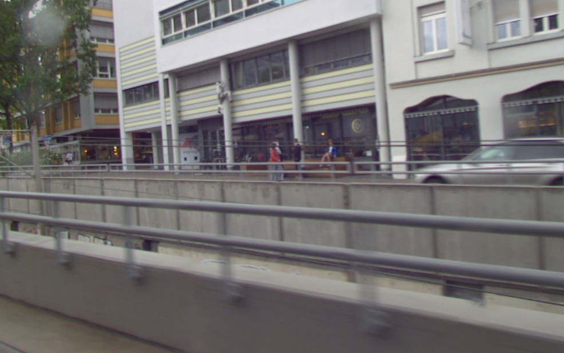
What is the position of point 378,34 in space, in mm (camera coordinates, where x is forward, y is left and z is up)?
(24213, -4112, 5858)

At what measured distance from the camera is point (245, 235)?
48.3 ft

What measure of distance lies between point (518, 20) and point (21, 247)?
2118 centimetres

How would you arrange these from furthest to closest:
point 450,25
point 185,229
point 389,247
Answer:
1. point 450,25
2. point 185,229
3. point 389,247

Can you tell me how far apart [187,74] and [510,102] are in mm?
19006

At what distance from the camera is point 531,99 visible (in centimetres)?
2443

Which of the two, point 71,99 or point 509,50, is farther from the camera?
point 71,99

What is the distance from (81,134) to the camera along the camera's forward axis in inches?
2102

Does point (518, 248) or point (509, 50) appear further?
point (509, 50)

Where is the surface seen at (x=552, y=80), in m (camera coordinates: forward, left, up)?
(19.93, -9.30, 3.22)

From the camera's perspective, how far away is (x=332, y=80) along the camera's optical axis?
26.3 metres

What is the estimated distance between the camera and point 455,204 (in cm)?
1108

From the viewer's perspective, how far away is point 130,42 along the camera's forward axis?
38.5 metres

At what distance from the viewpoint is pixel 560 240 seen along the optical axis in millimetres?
9983

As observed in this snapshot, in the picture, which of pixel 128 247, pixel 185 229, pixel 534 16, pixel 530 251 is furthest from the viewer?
pixel 534 16

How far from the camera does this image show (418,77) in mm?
22889

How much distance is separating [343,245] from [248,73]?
20972 millimetres

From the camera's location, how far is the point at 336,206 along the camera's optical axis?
12839 mm

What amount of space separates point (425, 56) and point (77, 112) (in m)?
41.3

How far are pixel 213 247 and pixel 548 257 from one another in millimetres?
8466

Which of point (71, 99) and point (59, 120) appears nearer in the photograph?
point (71, 99)

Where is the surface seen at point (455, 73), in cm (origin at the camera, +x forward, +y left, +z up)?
(2192, -659, 384)

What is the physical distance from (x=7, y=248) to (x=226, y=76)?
13699mm
